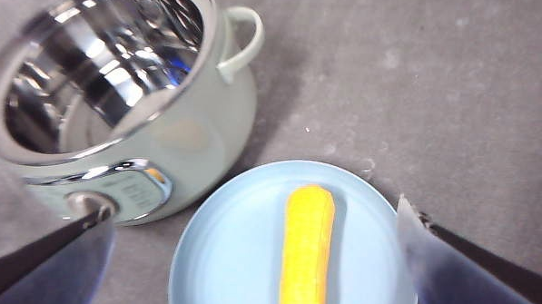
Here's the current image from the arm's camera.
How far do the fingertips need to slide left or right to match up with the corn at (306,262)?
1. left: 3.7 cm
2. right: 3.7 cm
2. right: 3.7 cm
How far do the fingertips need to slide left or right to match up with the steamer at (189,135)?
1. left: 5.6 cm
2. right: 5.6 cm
1. left: 5.6 cm
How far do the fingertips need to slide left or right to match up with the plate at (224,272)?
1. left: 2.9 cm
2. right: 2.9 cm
1. left: 2.9 cm
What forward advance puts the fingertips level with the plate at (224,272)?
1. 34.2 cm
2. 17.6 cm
2. 17.6 cm
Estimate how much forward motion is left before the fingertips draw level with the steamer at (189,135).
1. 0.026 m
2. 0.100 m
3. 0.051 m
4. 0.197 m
4. 0.197 m
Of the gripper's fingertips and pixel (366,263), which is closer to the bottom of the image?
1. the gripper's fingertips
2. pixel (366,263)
2. pixel (366,263)
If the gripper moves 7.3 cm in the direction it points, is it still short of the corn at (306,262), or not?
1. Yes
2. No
1. Yes
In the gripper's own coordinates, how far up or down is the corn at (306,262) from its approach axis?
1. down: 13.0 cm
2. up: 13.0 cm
1. down: 13.0 cm
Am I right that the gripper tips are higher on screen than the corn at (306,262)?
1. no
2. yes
2. yes
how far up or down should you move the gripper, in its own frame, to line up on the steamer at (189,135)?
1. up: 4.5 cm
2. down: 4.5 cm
2. down: 4.5 cm
